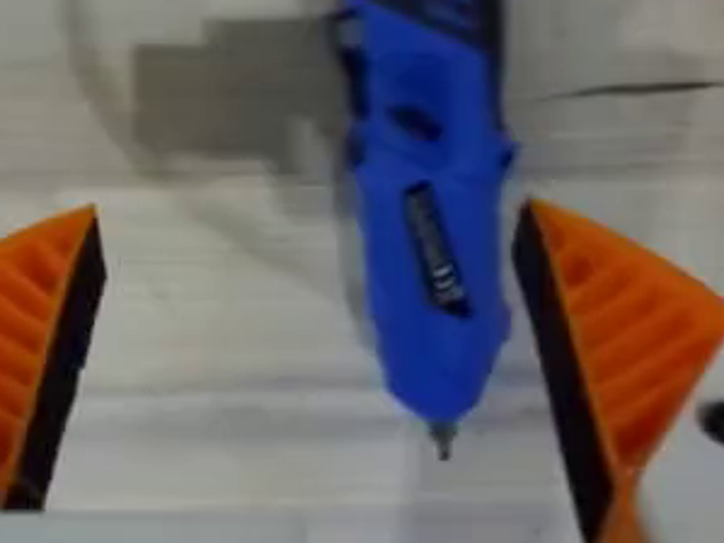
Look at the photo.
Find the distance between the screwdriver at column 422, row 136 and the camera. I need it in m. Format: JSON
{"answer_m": 0.271}
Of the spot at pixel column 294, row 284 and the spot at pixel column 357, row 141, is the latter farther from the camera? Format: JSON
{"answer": false}
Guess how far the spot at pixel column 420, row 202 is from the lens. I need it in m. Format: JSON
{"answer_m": 0.278}
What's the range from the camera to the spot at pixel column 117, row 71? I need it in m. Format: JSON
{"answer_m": 0.293}
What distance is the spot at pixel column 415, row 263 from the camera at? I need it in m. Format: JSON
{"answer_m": 0.287}
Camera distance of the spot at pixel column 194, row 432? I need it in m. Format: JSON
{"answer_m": 0.363}
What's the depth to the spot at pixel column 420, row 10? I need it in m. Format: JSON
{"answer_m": 0.257}
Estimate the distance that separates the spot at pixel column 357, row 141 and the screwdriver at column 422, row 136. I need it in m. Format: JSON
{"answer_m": 0.022}
